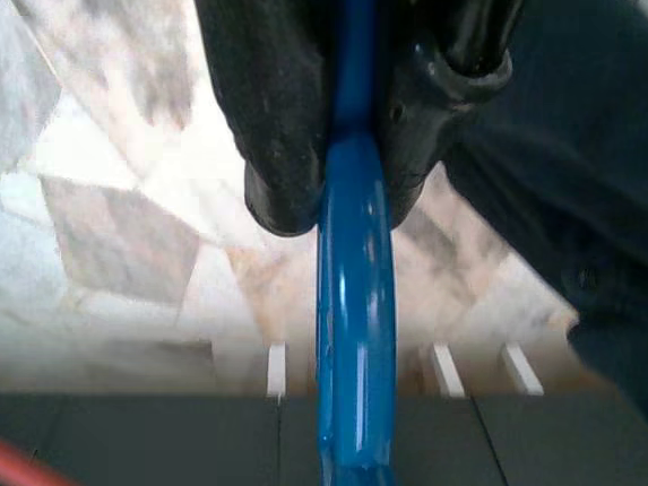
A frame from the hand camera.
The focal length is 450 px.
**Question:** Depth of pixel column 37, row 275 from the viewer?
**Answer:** 91.0 cm

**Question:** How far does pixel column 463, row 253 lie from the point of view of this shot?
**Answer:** 95.7 cm

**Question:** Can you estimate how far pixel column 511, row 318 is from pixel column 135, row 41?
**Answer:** 97.4 cm

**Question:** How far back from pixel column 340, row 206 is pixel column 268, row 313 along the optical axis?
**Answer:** 96.1 cm

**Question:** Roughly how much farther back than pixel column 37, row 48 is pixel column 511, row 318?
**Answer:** 41.6 cm

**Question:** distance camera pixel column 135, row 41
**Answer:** 67.0 cm

